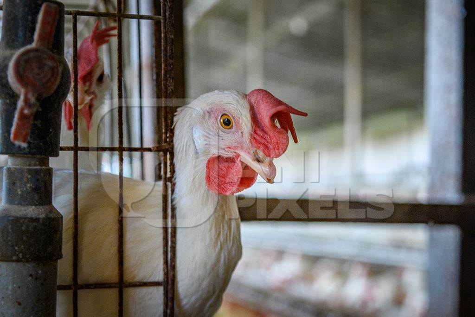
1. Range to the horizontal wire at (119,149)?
0.439 m.
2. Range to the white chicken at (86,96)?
0.699 m.
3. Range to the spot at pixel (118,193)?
0.475 m.
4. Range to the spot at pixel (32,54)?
0.347 m.
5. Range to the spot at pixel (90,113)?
0.713 m.
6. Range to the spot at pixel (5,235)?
0.366 m.
